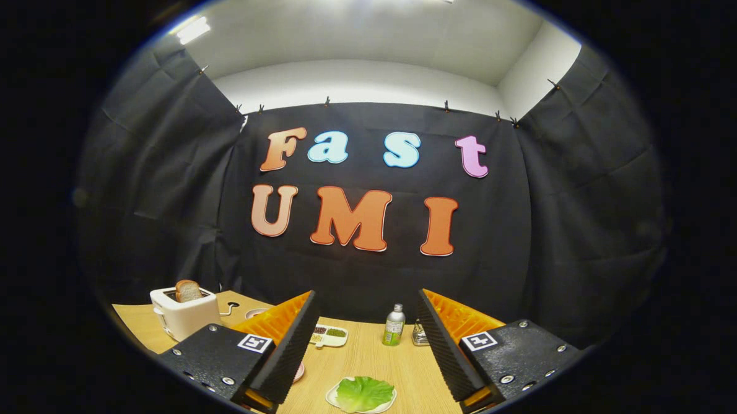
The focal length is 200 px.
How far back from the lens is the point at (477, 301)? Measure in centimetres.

About 75.8 cm.

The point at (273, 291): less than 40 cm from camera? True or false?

False.

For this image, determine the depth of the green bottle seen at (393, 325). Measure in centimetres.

About 53.7 cm.

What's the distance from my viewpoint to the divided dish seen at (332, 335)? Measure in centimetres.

About 57.6 cm.

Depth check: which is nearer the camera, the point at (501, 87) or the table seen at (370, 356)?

The table seen at (370, 356).

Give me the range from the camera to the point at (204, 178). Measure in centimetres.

About 101.2 cm.

